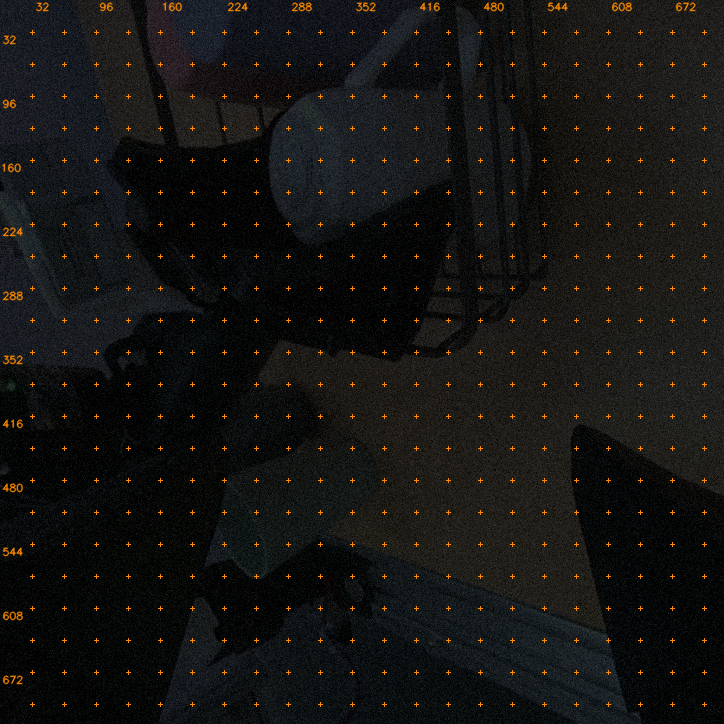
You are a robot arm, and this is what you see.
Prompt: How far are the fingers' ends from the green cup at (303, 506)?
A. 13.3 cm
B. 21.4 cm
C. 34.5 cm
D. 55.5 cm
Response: C.

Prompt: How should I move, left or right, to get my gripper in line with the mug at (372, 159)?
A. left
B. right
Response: A.

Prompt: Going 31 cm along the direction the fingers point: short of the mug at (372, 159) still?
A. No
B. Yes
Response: A.

